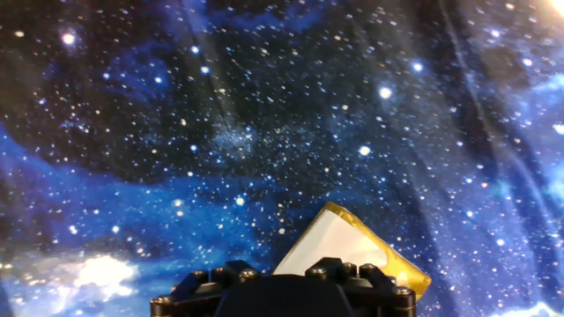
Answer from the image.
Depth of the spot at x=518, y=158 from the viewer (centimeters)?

35.9 cm.

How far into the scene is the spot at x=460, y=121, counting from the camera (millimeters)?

355 mm.

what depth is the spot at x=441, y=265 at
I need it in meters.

0.350 m.

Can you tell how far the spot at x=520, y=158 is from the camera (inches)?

14.1 in.

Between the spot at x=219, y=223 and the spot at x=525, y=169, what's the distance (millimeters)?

276 mm.

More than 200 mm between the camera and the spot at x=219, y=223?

Yes.

